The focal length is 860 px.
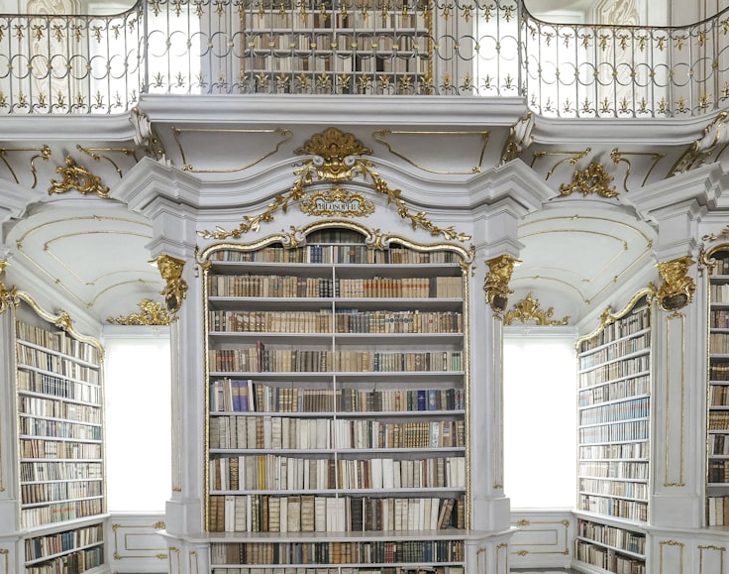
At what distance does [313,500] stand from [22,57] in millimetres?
4235

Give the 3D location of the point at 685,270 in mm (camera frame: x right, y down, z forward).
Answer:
(2401, -127, 6419)

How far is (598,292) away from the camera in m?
7.89

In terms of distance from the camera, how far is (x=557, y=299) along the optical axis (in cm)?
829

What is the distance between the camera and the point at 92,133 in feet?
19.5

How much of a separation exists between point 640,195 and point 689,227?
16.9 inches

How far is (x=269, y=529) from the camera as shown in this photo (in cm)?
598

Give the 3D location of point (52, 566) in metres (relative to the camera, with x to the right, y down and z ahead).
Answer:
(-2.42, 2.17, 6.78)

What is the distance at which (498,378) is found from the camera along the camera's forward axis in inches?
241

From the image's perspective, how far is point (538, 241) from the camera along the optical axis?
732 cm

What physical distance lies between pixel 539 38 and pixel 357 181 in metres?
1.63

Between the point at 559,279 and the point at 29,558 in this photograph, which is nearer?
the point at 29,558

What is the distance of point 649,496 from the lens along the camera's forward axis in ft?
21.4

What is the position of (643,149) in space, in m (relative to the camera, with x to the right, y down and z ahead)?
(2.07, -1.02, 6.33)

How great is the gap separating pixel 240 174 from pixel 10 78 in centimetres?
173

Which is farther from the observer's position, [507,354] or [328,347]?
[507,354]

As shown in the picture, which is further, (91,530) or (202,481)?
(91,530)

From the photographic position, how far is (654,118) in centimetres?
619

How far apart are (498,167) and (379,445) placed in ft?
6.89

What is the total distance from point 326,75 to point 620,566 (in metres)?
4.51

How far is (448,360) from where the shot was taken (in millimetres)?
6111
